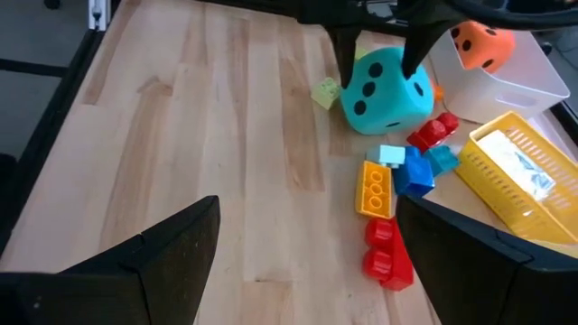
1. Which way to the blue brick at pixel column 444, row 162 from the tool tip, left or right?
Right.
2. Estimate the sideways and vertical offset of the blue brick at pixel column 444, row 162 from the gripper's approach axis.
Right: 181 millimetres, down: 70 millimetres.
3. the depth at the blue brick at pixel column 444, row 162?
Approx. 359 millimetres.
